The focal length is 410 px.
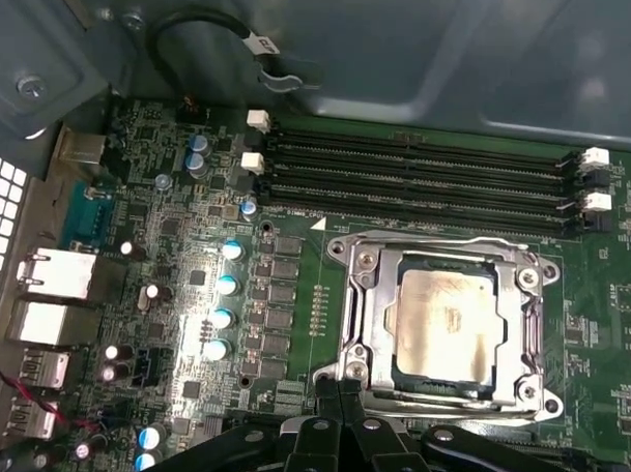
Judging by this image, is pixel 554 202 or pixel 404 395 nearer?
pixel 404 395

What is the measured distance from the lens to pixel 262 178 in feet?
0.585

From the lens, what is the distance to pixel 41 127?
14.2 cm

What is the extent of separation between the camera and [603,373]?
0.172 m

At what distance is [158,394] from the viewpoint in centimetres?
16.6

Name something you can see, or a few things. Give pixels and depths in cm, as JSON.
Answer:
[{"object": "cpu cover", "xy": [519, 333], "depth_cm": 16.9}]

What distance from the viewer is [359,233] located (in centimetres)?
18.3

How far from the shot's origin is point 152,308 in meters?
0.173

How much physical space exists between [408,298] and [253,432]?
0.088m

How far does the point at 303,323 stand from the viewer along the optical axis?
0.569ft

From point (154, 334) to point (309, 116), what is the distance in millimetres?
120

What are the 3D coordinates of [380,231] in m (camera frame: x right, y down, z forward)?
(0.029, -0.002, 0.182)

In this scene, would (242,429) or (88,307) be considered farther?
(88,307)

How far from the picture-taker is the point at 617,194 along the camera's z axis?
19.1cm

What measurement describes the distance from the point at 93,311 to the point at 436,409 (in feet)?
0.472

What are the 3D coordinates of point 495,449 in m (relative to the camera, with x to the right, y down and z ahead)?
(0.044, 0.052, 0.098)

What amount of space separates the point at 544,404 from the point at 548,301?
0.140 feet

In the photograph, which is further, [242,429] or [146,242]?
[146,242]
